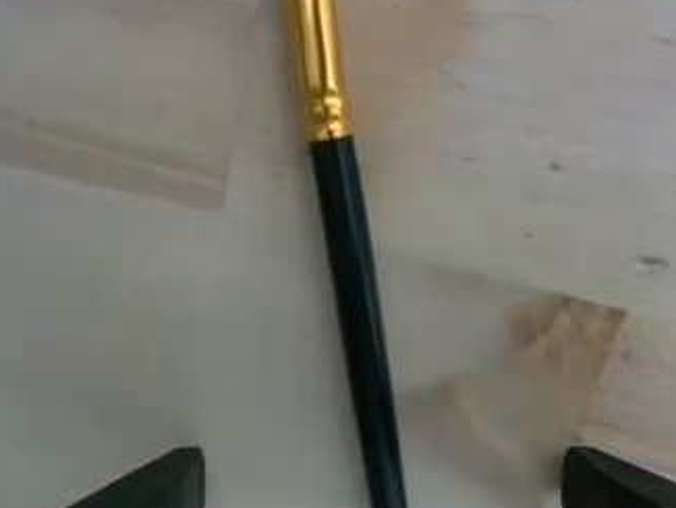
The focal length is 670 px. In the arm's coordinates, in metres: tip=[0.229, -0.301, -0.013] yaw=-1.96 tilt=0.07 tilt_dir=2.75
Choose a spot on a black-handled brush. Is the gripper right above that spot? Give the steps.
Black-handled brush: at (361, 370)
Spot straight below the gripper: (389, 466)
Gap right in the picture ≈ -0.005 m
Gap up in the picture ≈ 0.017 m
Picture right, in the arm's axes = (cos(yaw), sin(yaw)) = (cos(-1.96), sin(-1.96)) = (-0.379, -0.925)
Picture up, in the arm's axes = (-sin(yaw), cos(yaw)) = (0.925, -0.379)
Move = gap right × picture right + gap up × picture up = -0.005 × (-0.379, -0.925) + 0.017 × (0.925, -0.379) = (0.018, -0.002) m
Target = tip + move = (0.229, -0.301) + (0.018, -0.002) = (0.247, -0.303) m
Length of the move = √(0.018² + (-0.002)²) = 0.018 m
Lined up (within 0.02 m)? 0.018 < 0.02, so yes
